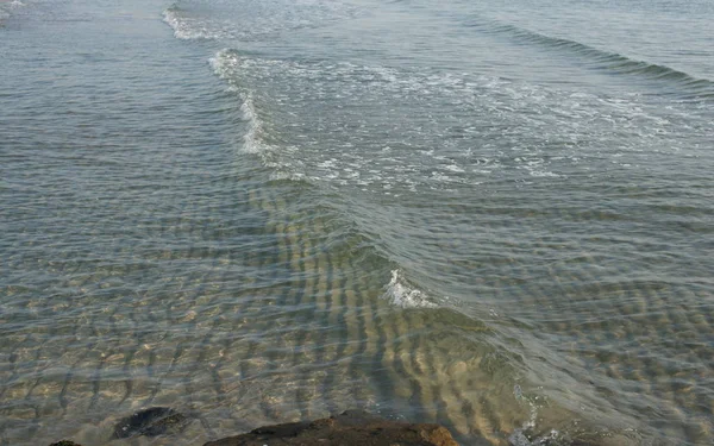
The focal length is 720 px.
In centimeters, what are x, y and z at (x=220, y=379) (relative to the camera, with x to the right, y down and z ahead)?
(-154, 177, 813)

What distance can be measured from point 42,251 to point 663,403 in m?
9.26

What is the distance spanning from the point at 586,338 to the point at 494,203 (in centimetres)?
480

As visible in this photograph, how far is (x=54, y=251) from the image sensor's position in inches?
453

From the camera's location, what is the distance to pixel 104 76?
82.2ft

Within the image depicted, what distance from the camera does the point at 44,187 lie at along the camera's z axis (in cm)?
1440

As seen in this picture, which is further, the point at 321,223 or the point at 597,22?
the point at 597,22

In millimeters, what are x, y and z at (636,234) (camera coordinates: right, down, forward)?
(4650, 198, 12000)

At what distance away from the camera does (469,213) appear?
13008 millimetres

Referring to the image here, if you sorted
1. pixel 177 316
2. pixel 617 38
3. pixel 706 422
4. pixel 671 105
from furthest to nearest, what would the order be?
pixel 617 38
pixel 671 105
pixel 177 316
pixel 706 422

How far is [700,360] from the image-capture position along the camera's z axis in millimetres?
8547

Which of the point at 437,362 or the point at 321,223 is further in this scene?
the point at 321,223

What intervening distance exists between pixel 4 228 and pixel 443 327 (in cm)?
798

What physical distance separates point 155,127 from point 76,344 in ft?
35.6

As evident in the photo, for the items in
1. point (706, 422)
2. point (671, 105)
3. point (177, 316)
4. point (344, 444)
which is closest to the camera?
point (344, 444)

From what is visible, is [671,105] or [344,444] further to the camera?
[671,105]

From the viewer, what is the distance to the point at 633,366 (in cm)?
842

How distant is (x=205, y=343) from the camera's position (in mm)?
8914

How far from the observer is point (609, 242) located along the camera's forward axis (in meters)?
11.7

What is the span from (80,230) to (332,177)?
5.12 m

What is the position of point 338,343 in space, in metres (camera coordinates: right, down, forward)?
(-0.23, 1.47, 8.84)

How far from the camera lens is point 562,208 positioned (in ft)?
43.2

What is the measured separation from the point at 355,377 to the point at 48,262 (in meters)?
5.73
